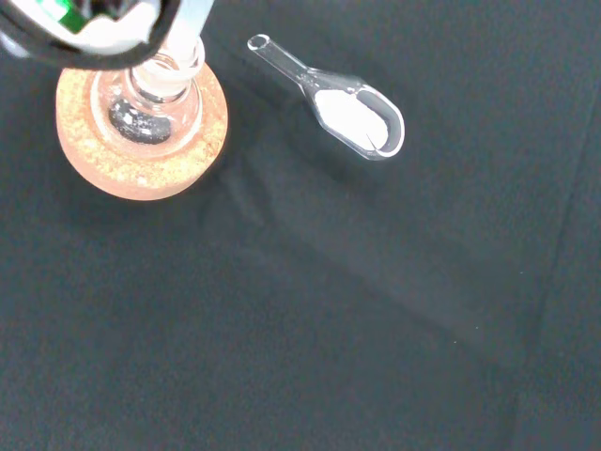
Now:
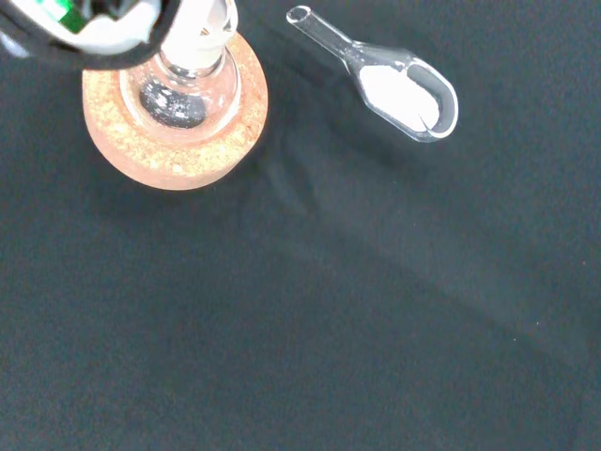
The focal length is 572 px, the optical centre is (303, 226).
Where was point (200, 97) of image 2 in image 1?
[165, 118]
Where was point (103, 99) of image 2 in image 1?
[75, 116]
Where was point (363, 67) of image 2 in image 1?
[318, 91]
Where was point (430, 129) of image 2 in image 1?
[378, 148]
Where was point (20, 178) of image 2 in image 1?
out of view
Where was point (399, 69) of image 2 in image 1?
[350, 94]
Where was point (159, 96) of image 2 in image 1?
[126, 115]
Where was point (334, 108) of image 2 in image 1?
[291, 128]
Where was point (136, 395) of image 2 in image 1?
[100, 388]
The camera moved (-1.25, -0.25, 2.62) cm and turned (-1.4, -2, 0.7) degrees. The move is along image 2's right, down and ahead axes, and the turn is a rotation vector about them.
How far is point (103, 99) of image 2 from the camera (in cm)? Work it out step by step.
Same point in image 1: (75, 116)
Lens distortion: small
With the camera's turn undone = (75, 116) rotated by (1.4, 2, -0.7) degrees = (95, 106)
Disparity in x = 95 − 103 = -8 px, too small to triangulate
Estimated depth ≈ 23.7 cm
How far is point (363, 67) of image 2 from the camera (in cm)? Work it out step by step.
Same point in image 1: (318, 91)
Lens distortion: small
With the camera's turn undone = (318, 91) rotated by (1.4, 2, -0.7) degrees = (336, 76)
Disparity in x = 336 − 363 = -27 px
Pixels from centre = 336 − 303 = 33 px
Depth = (focal length × move right − pixels from centre × move ahead) ÷ disparity = (572 × (-1.25) − 33 × 2.62) ÷ (-27) = (-715 − 86.46) ÷ (-27) = -801.46 ÷ (-27) = 29.7 cm
